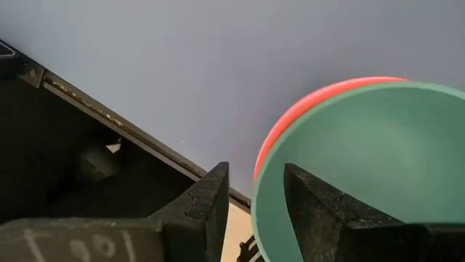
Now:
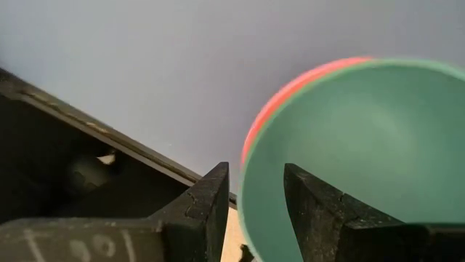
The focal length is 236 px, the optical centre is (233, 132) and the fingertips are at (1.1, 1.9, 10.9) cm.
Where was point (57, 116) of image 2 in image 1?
[79, 107]
